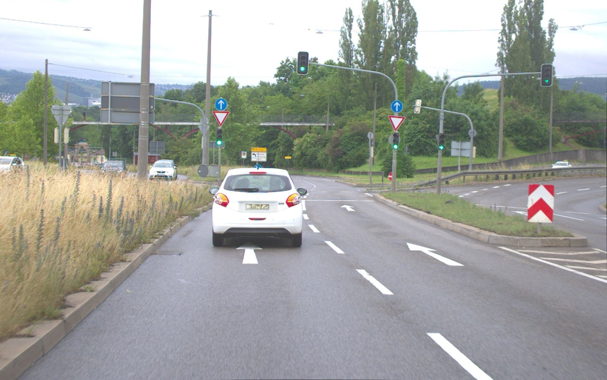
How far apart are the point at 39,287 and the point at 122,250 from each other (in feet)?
18.1

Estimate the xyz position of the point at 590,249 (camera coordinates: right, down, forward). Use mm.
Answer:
(5440, 1176, 20390)

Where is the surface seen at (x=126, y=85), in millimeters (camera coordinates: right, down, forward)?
(-6589, -3766, 40784)

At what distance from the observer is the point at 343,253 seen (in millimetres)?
18305

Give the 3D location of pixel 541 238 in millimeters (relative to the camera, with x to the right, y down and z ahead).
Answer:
(4700, 1013, 21239)

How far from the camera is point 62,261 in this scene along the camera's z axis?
1034cm

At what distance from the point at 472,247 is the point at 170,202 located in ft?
28.1

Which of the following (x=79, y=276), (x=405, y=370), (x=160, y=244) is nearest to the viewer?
(x=405, y=370)

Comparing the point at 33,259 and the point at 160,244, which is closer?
the point at 33,259

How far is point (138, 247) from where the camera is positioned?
16.9m

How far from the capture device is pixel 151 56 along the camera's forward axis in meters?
40.4

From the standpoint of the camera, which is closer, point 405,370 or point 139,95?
point 405,370

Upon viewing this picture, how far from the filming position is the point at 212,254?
1798cm

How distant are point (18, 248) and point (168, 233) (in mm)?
9306

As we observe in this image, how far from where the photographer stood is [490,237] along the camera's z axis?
22.5 meters

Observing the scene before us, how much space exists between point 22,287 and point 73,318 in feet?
2.21

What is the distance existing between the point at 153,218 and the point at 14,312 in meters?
11.7

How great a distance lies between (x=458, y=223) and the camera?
2645 centimetres

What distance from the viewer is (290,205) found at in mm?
19131

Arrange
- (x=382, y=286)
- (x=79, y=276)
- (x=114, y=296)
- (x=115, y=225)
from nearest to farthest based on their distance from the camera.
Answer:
(x=79, y=276)
(x=114, y=296)
(x=382, y=286)
(x=115, y=225)

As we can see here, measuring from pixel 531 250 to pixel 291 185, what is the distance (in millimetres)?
4470

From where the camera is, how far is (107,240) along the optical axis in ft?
47.6

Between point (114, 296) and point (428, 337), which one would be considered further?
point (114, 296)
